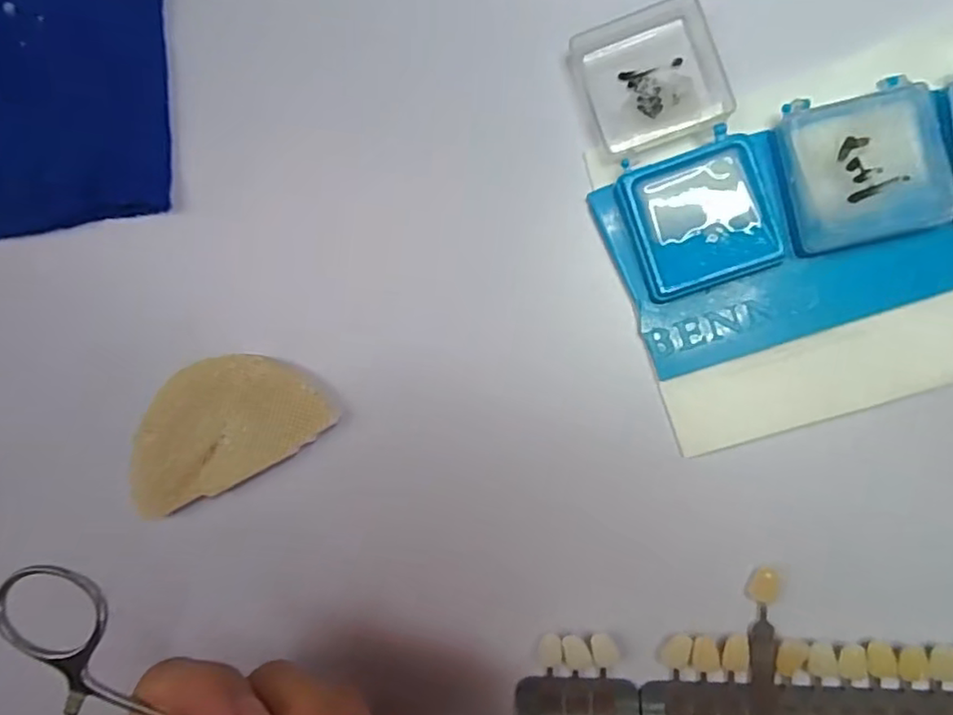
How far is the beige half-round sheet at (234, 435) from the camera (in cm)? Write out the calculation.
Edge pixels: (131, 494), (328, 391)
Physical span ≈ 7.7 cm
Span in the image = sqrt((328 - 131)^2 + (494 - 391)^2) = 222 px
Focal length ≈ 640 px
Depth = focal length * physical span / span in the image = 640 * 7.7 / 222 = 22.2 cm
